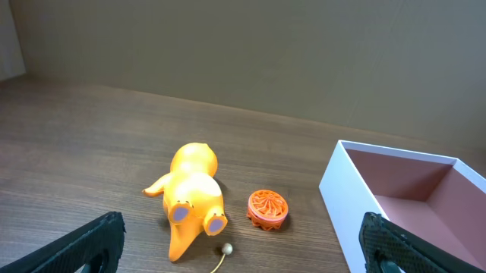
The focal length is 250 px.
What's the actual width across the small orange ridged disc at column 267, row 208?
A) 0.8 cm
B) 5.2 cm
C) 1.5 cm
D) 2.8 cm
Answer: B
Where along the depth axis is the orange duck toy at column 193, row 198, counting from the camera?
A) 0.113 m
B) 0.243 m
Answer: B
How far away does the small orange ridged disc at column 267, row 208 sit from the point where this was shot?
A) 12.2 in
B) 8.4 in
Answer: A
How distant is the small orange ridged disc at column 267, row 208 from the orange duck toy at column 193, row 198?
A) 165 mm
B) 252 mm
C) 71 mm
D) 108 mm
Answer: D
